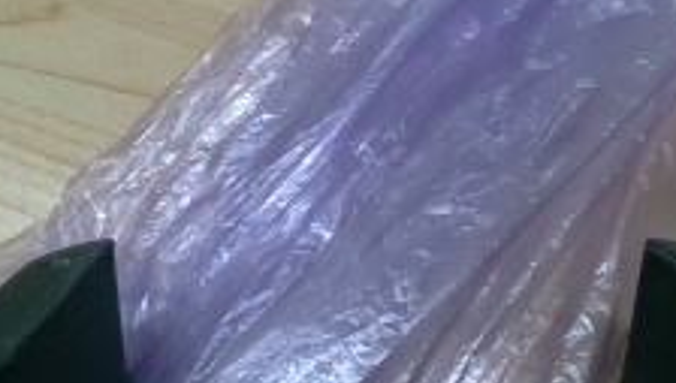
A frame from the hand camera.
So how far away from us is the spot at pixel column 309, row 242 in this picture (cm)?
10.8 cm
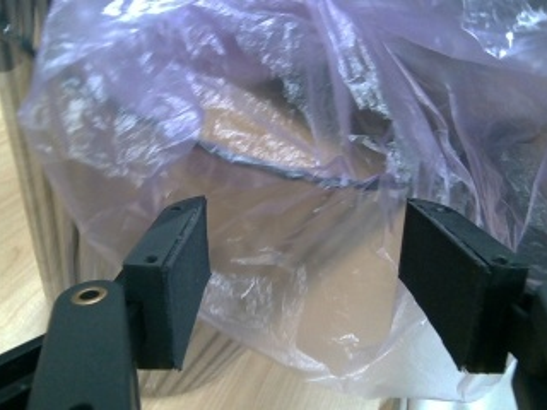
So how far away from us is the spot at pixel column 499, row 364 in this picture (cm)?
7.6 cm
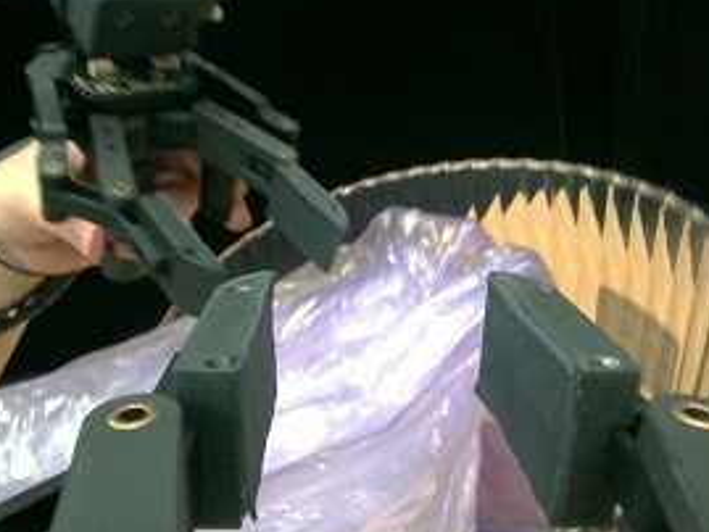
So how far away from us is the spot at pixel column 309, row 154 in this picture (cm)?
129.6 cm
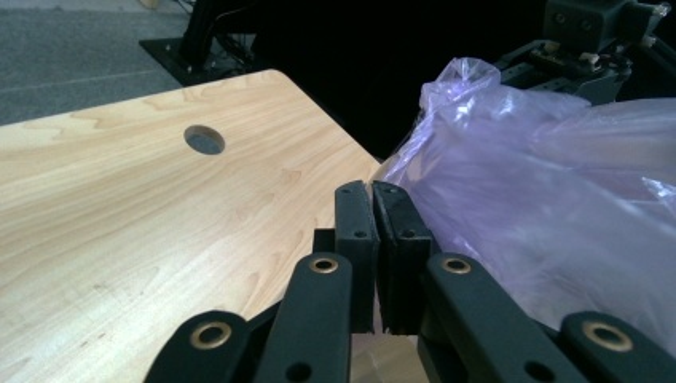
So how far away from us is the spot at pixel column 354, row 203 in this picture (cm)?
9.4 cm
